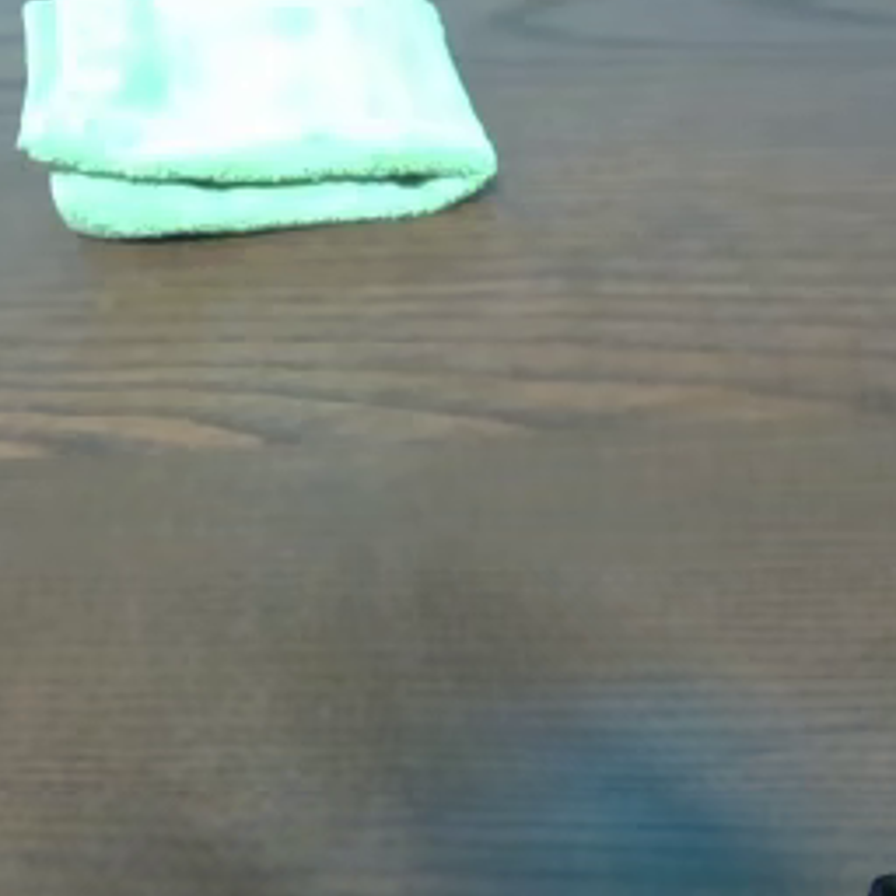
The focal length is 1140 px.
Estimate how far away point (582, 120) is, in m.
0.416
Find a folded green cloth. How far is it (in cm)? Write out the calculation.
Position in the image: (250, 99)
Edges: (23, 113), (463, 84)
Span in the image = √((463 − 23)² + (113 − 84)²) = 441 px
Physical span ≈ 14.9 cm
Depth = focal length × physical span ÷ span in the image = 1140 × 14.9 ÷ 441 = 38.5 cm
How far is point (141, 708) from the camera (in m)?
0.261
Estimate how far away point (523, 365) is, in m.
0.327
